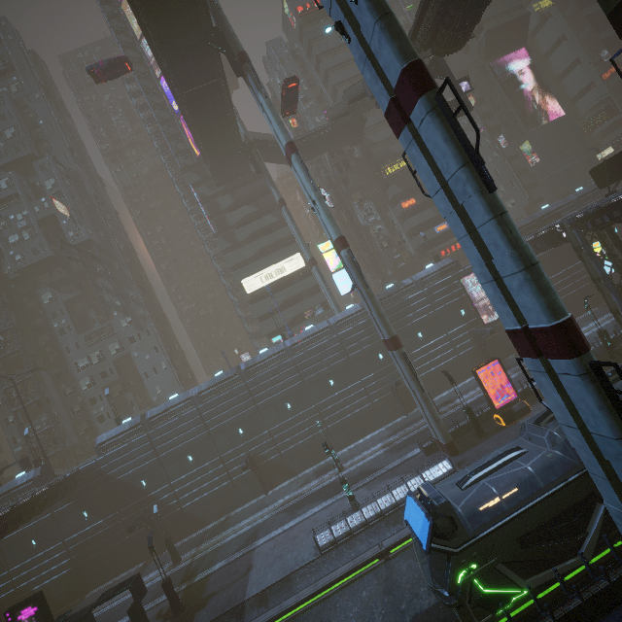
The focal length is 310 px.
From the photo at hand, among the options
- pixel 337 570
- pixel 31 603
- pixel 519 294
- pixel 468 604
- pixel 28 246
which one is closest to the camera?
pixel 519 294

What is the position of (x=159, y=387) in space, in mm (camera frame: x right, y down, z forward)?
(-23689, 11959, 48750)

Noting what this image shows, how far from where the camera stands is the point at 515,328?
10438 millimetres

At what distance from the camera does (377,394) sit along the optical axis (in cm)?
3644

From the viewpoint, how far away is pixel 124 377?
5009 cm

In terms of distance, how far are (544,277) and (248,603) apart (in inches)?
985

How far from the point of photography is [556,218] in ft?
134

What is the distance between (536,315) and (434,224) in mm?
44823

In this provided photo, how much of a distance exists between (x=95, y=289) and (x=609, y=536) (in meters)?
58.5

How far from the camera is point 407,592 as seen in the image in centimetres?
1633

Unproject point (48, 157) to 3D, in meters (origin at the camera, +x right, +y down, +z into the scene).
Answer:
(-40.94, -23.84, 48.44)

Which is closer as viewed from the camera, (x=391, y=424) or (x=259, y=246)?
(x=391, y=424)

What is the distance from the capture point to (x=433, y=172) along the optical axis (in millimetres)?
10656

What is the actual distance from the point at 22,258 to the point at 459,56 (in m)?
82.3

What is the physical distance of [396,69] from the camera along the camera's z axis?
32.8 ft

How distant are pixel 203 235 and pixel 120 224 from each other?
58.7 ft

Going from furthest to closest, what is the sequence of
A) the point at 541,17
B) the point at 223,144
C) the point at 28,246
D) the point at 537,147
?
the point at 541,17, the point at 537,147, the point at 28,246, the point at 223,144

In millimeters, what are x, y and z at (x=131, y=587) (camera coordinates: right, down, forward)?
(-12234, 18865, 21219)

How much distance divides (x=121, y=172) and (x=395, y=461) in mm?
88308

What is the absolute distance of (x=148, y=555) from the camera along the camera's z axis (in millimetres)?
33344

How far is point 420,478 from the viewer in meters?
22.2

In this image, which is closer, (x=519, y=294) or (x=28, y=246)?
(x=519, y=294)

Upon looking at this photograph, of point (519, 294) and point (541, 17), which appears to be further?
point (541, 17)
